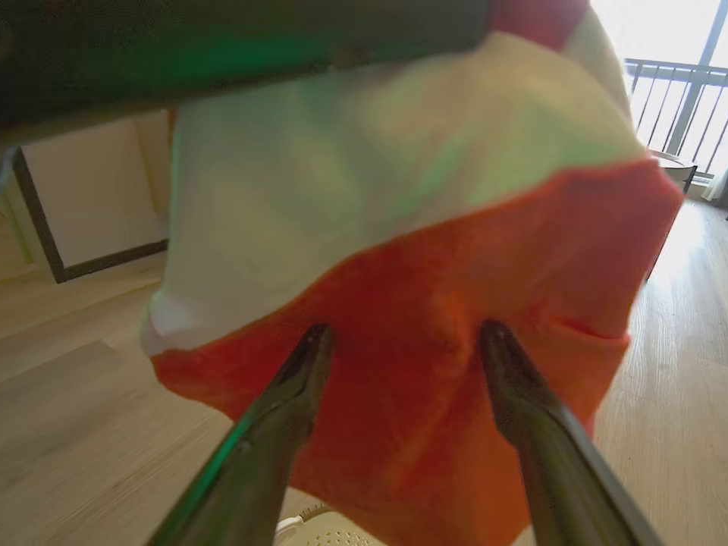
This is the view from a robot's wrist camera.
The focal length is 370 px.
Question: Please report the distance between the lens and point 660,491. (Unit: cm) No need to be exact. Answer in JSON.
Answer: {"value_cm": 62}

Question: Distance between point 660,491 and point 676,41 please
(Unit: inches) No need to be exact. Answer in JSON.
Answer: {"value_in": 132}

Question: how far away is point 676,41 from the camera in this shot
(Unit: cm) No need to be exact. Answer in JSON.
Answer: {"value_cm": 249}

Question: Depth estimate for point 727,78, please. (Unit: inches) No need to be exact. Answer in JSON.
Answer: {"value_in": 94}

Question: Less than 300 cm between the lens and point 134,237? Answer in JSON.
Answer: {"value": true}

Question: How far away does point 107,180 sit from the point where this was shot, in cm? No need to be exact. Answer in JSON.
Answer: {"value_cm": 130}

